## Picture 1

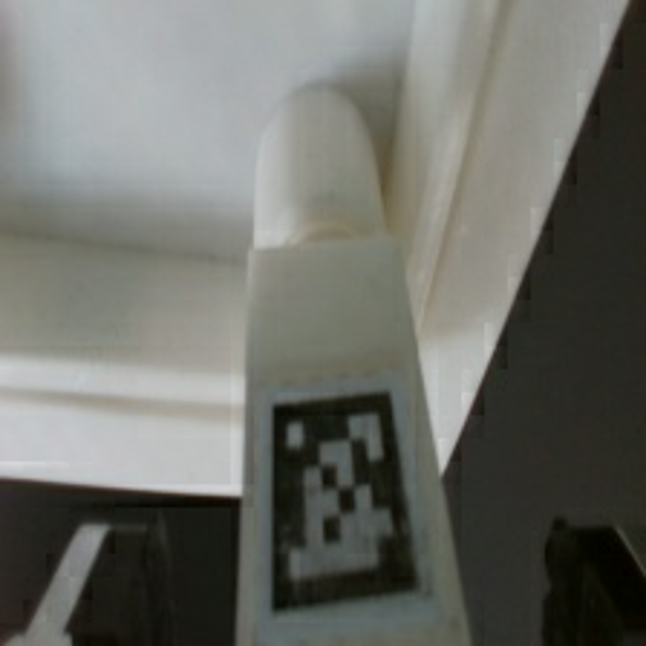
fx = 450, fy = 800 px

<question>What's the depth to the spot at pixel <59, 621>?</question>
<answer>6.6 cm</answer>
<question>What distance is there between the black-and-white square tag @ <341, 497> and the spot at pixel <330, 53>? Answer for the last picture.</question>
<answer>6.5 cm</answer>
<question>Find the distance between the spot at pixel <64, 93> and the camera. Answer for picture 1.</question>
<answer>10.7 cm</answer>
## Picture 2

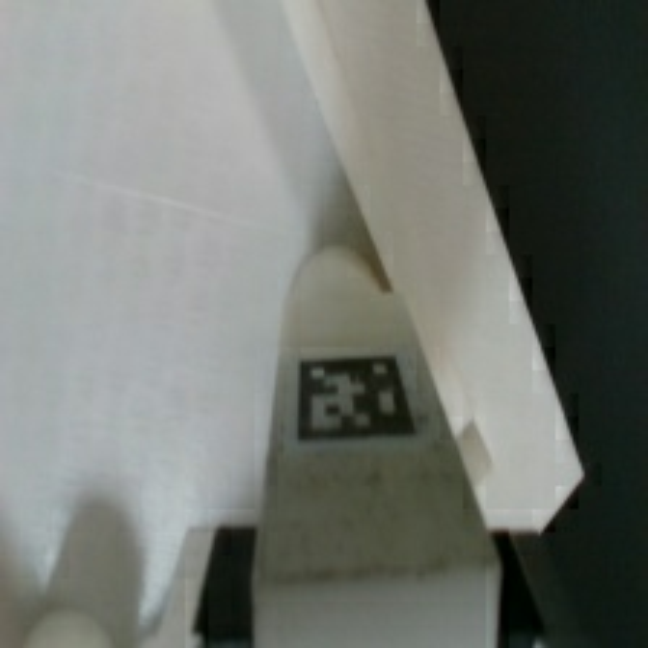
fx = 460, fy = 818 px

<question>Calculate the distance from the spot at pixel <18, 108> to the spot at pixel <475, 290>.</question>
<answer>12.7 cm</answer>
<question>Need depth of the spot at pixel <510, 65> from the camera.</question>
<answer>13.6 cm</answer>
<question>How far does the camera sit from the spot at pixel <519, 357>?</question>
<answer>12.1 cm</answer>
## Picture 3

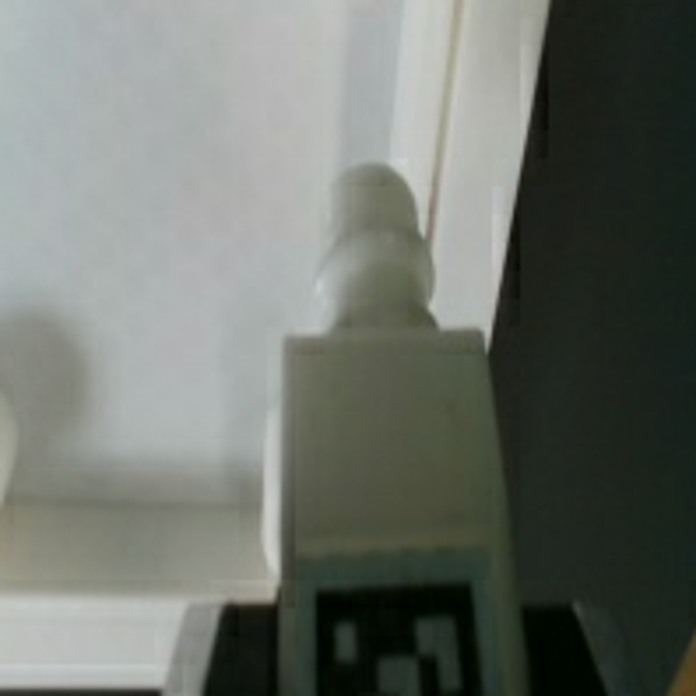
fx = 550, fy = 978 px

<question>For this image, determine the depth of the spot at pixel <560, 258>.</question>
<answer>19.0 cm</answer>
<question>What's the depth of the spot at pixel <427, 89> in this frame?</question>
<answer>14.5 cm</answer>
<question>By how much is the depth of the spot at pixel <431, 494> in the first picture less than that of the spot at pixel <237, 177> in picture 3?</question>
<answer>10.3 cm</answer>
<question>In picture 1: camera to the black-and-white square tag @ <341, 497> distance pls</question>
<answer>6.6 cm</answer>
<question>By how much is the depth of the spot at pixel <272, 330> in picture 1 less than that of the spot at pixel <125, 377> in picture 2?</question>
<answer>6.5 cm</answer>
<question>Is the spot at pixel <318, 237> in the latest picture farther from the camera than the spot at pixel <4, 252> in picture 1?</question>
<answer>yes</answer>
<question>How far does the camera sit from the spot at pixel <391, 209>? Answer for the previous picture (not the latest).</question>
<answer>11.2 cm</answer>
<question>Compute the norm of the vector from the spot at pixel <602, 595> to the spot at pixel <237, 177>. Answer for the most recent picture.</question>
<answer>19.2 cm</answer>
